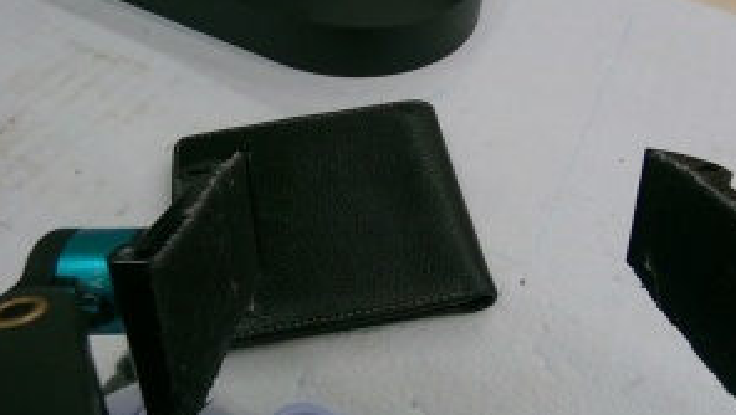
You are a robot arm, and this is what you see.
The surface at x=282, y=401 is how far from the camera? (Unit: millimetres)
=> Its depth is about 175 mm.
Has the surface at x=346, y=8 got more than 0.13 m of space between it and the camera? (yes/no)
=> yes
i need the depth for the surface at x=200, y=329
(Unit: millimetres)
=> It's about 87 mm away.
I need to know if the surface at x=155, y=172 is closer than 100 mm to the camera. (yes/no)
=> no
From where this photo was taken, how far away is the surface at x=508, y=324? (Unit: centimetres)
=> I'd estimate 19.4 cm.
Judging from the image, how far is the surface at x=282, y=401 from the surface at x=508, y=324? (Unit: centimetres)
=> About 8.3 cm.
